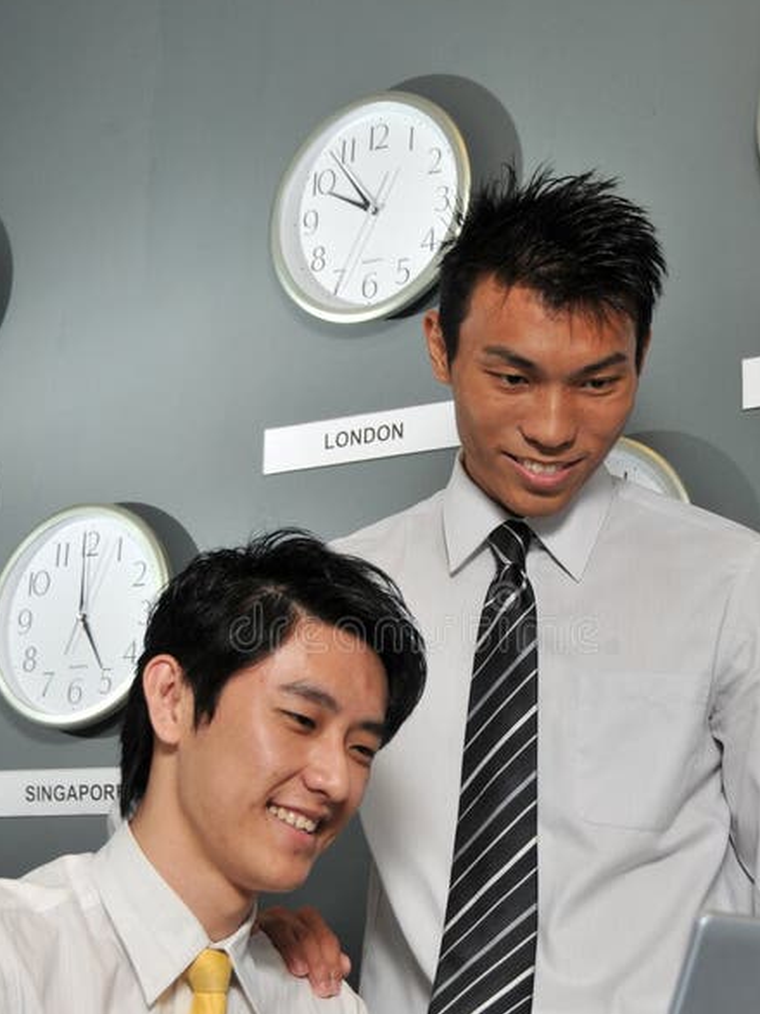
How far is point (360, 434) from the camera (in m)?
3.053
